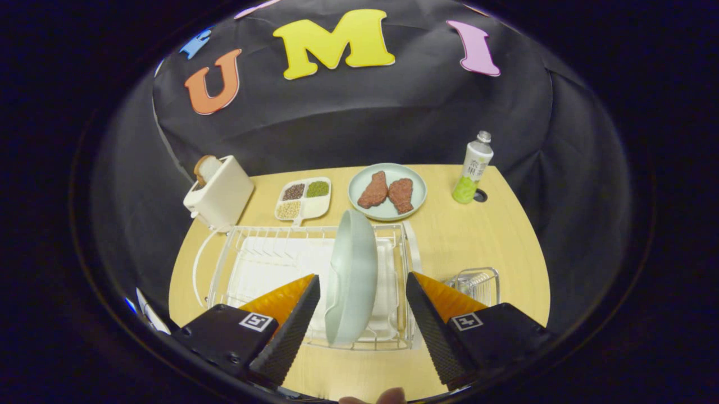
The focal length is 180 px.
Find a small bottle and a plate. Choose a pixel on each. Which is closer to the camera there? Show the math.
Small bottle: at (480, 153), depth ≈ 31.2 cm
Plate: at (383, 212), depth ≈ 45.0 cm
Compare the depths: 31.2 < 45.0
Closer: small bottle
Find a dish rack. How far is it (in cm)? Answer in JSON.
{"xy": [271, 256], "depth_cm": 37.2}
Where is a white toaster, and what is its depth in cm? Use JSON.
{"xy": [215, 202], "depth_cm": 36.2}
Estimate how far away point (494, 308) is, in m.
0.062
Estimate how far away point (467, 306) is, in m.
0.079
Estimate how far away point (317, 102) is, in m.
0.474
